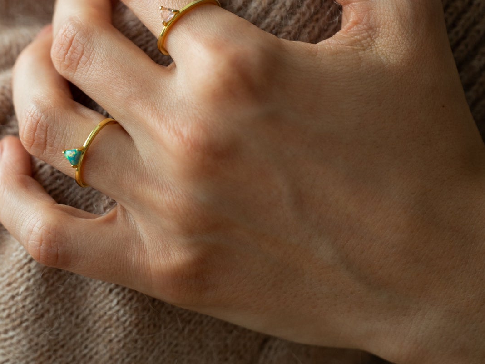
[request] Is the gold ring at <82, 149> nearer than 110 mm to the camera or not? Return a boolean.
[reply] False
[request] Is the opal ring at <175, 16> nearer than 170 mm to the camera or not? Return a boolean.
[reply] False
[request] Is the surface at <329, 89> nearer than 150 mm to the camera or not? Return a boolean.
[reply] False
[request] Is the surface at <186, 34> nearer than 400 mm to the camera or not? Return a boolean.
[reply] True
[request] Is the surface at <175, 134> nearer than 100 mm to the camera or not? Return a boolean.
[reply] False
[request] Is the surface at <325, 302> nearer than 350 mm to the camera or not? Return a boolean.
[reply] True
